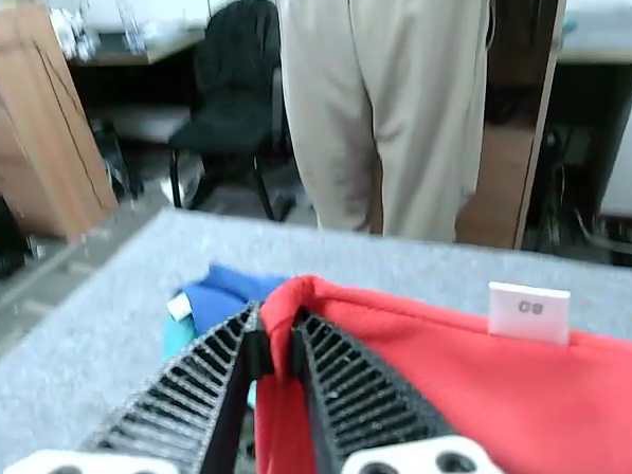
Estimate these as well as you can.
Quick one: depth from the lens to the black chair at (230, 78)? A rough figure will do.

Estimated at 183 centimetres.

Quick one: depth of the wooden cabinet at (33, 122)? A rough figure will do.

Estimated at 174 centimetres.

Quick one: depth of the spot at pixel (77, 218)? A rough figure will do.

Estimated at 199 centimetres.

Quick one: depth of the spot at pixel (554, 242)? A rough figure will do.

Estimated at 155 centimetres.

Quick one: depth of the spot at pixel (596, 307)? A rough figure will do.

Estimated at 51 centimetres.

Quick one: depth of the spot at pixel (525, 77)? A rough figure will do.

Estimated at 102 centimetres.

